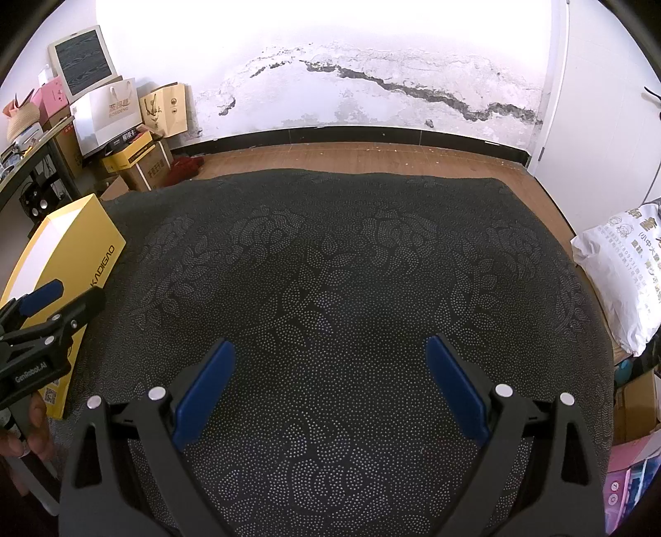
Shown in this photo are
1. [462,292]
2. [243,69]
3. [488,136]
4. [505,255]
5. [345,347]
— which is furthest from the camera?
[488,136]

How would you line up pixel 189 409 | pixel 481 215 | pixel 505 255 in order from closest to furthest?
pixel 189 409
pixel 505 255
pixel 481 215

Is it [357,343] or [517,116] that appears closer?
[357,343]

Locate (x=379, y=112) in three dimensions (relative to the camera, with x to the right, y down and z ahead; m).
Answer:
(0.272, -0.908, 1.236)

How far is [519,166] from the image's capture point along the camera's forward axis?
49.81 inches

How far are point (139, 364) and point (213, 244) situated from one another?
0.565 feet

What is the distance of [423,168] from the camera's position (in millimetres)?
1200

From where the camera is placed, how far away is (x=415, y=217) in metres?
0.304

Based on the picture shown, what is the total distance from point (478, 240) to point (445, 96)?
52.56 inches

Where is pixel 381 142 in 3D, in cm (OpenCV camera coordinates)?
(29.8, -77.8, 137.3)

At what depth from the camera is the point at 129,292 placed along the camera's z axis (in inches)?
10.00

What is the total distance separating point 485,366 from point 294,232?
248mm

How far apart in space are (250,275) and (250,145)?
1.497 meters

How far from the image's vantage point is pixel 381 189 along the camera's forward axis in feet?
1.124

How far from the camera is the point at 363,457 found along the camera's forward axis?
5.98 inches

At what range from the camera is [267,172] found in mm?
390

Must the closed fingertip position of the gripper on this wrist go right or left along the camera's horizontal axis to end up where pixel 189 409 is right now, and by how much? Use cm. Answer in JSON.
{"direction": "left", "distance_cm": 5.0}

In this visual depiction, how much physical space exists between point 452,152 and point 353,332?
1541 millimetres

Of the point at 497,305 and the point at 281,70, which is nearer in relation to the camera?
the point at 497,305

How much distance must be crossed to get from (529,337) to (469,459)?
0.137 meters

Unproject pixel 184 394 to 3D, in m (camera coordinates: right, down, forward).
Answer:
(-0.051, 0.043, 0.069)

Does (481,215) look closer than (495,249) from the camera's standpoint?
No

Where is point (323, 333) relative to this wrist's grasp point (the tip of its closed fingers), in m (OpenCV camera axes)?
(-0.008, 0.018, 0.089)

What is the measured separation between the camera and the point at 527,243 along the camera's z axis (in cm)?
27.1

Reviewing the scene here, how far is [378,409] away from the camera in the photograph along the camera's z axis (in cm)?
17.5

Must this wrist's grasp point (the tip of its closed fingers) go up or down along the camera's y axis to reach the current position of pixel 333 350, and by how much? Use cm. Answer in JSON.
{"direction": "down", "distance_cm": 3.1}

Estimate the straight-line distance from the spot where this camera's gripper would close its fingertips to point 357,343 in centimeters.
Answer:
8.7
